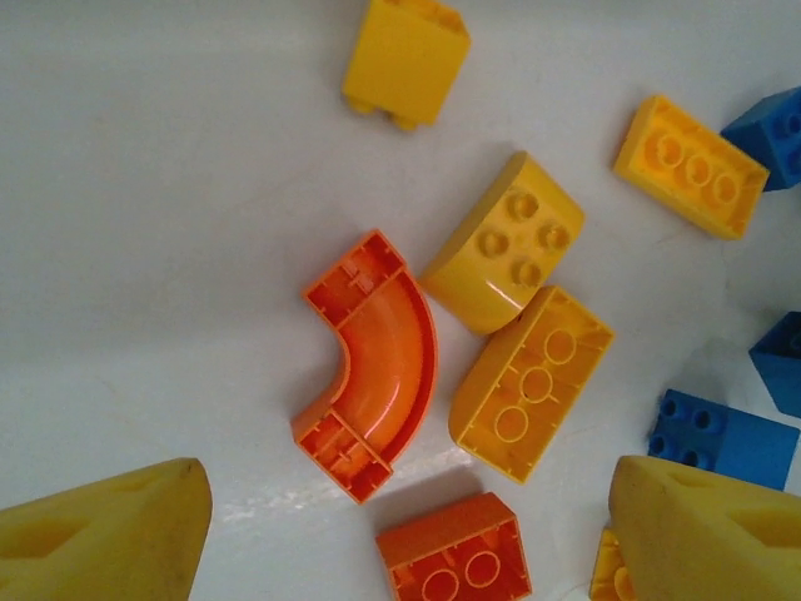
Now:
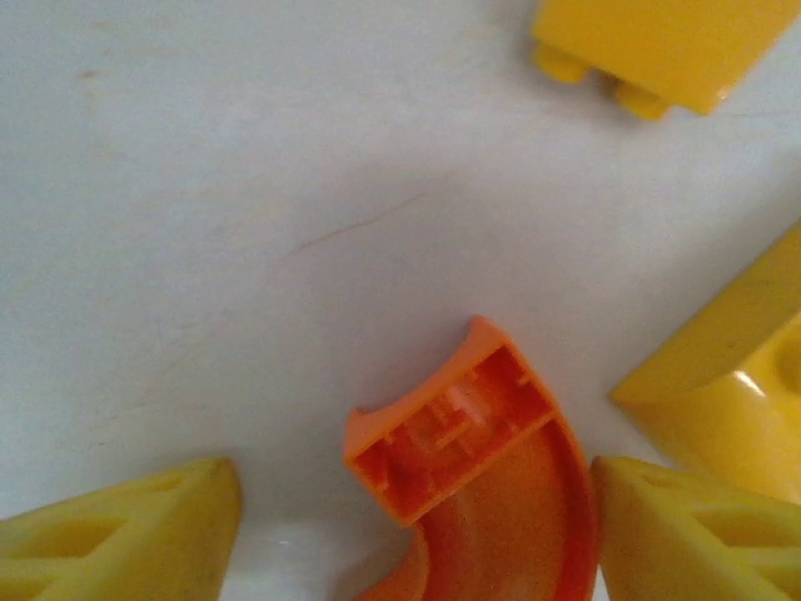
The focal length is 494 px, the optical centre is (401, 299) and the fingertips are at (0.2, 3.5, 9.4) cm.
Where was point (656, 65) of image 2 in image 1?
[402, 105]
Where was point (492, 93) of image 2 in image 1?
[330, 121]
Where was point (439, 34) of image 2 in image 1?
[298, 92]
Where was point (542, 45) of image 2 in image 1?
[349, 97]
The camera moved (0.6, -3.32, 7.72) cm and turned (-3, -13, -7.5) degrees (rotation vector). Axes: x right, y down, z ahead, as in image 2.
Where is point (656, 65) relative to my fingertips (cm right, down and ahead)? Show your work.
Match in image 1: (402, 105)
Lens distortion: small
Without the rotation = (402, 105) rotated by (3, 13, 7.5) degrees = (546, 77)
Parallax in x = 546 - 656 = -110 px
Pixels from centre = 546 - 401 = 145 px
Depth = (focal length × move right - pixels from centre × move ahead) / parallax = (494 × 0.6 - 145 × 7.72) / (-110) = (296.4 - 1119.4) / (-110) = -823 / (-110) = 7.5 cm
Right of the camera = (x - centre x) × depth / focal length = (656 - 401) × 7.5 / 494 = 3.9 cm
Down from the camera = (y - centre y) × depth / focal length = (65 - 299) × 7.5 / 494 = -3.6 cm
From the fingertips = (right, down, depth) - fingertips = (3.9, -3.6, 7.5) - (0.2, 3.5, 9.4) = (3.7, -7.1, -1.9) cm
Between the fingers? no
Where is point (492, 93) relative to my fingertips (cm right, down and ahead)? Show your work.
Match in image 1: (330, 121)
Lens distortion: small
Without the rotation = (330, 121) rotated by (3, 13, 7.5) degrees = (468, 91)
Parallax in x = 468 - 492 = -24 px
Pixels from centre = 468 - 401 = 67 px
Depth = (focal length × move right - pixels from centre × move ahead) / parallax = (494 × 0.6 - 67 × 7.72) / (-24) = (296.4 - 517.24) / (-24) = -220.84 / (-24) = 9.2 cm
Right of the camera = (x - centre x) × depth / focal length = (492 - 401) × 9.2 / 494 = 1.7 cm
Down from the camera = (y - centre y) × depth / focal length = (93 - 299) × 9.2 / 494 = -3.8 cm
From the fingertips = (right, down, depth) - fingertips = (1.7, -3.8, 9.2) - (0.2, 3.5, 9.4) = (1.5, -7.3, -0.2) cm
Between the fingers? no
